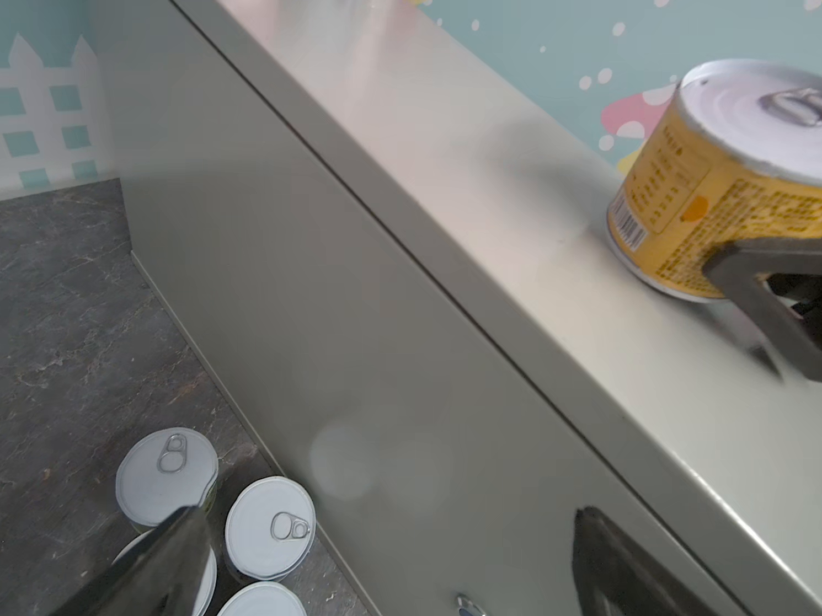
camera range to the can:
5.1 in.
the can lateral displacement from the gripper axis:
5.0 in to the right.
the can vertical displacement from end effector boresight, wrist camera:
2.6 in up.
